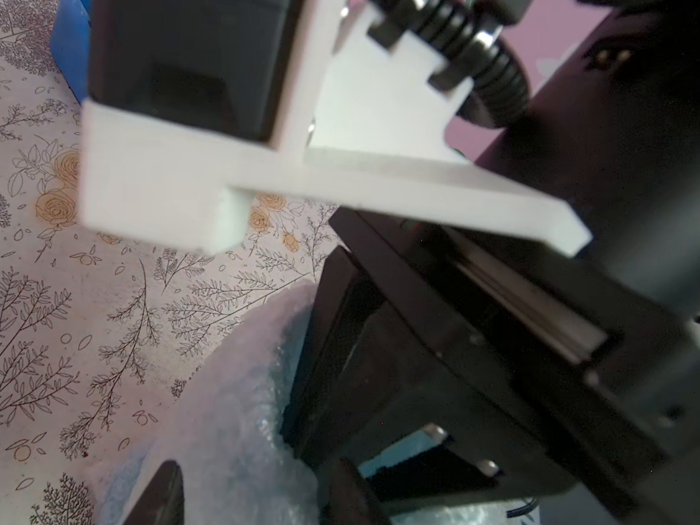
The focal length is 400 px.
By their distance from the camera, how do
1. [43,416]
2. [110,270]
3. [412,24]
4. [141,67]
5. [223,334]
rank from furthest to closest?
1. [223,334]
2. [110,270]
3. [43,416]
4. [412,24]
5. [141,67]

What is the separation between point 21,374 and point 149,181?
8.23 inches

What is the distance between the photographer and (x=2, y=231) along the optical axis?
0.691ft

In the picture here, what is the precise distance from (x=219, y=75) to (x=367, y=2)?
0.106ft

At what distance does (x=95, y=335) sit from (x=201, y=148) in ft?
0.723

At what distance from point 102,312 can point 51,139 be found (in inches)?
5.47

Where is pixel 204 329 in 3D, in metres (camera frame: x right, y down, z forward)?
(-0.106, 0.046, 0.274)

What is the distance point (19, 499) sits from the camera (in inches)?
6.67

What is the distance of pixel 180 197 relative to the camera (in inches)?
2.44

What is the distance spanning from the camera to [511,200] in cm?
7.4

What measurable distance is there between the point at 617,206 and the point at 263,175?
72 millimetres

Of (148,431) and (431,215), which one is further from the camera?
(148,431)

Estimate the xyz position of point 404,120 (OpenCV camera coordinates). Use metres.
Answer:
(0.010, -0.026, 0.082)

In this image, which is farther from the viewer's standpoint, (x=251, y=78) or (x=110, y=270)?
(x=110, y=270)

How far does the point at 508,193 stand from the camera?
0.074m

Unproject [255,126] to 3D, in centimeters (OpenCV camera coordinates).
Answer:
(-1.5, -2.0, 6.0)

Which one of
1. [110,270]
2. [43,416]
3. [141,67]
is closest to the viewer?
[141,67]

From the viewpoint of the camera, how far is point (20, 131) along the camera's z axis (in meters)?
0.246

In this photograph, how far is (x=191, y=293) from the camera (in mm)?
280

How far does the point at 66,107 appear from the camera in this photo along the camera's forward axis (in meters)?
0.279

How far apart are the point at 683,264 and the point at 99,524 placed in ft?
0.814

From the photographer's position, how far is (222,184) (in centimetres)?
6.2

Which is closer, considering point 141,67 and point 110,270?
point 141,67
